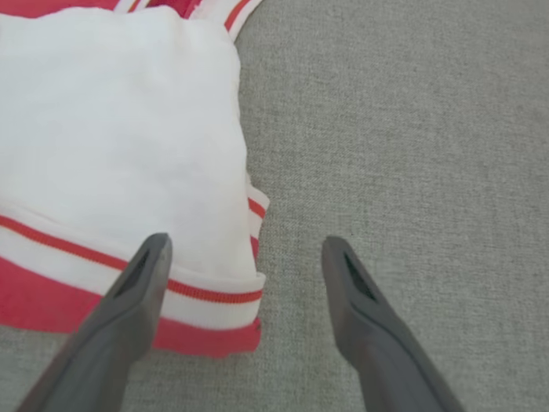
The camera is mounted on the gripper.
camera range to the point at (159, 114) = 14 cm
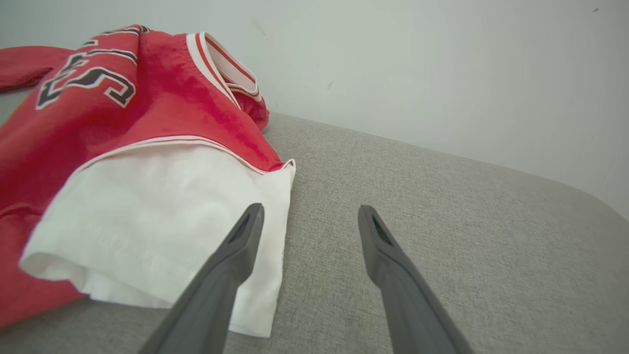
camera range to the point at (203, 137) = 15 cm
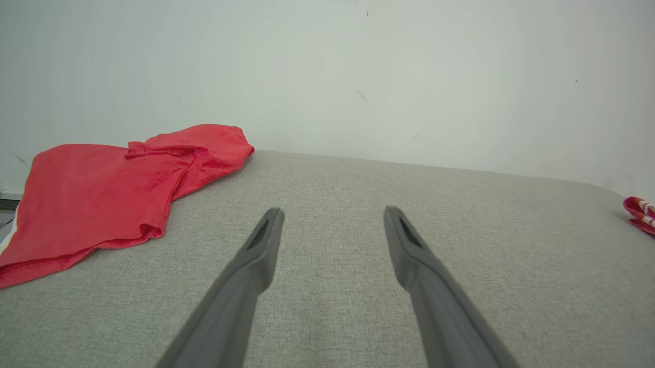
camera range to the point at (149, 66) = 55 cm
